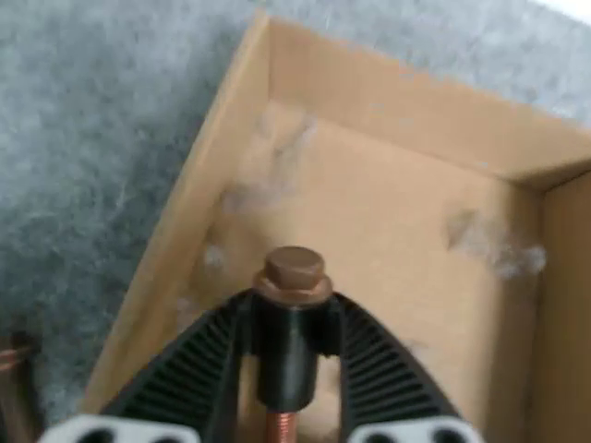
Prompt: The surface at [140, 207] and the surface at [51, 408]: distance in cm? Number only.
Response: 8

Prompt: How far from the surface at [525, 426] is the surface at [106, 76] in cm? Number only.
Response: 23

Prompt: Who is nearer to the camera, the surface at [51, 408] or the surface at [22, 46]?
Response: surface at [51, 408]

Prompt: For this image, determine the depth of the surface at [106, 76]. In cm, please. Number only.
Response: 19

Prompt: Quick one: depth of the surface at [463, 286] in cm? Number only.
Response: 18

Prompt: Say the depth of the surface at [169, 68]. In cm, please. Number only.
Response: 19

